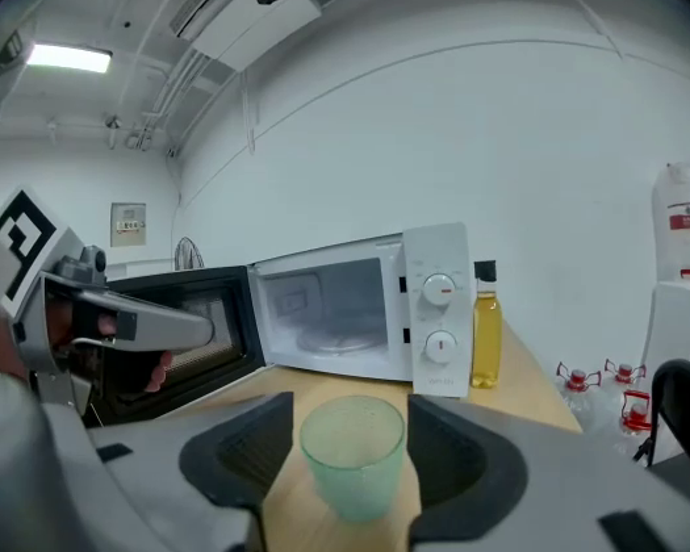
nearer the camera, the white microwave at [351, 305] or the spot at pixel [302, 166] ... the white microwave at [351, 305]
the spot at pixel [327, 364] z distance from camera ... 353 millimetres
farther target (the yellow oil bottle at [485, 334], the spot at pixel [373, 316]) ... the spot at pixel [373, 316]
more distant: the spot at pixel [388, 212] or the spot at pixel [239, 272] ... the spot at pixel [388, 212]
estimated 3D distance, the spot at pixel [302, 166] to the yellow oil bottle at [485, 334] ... 1240 millimetres
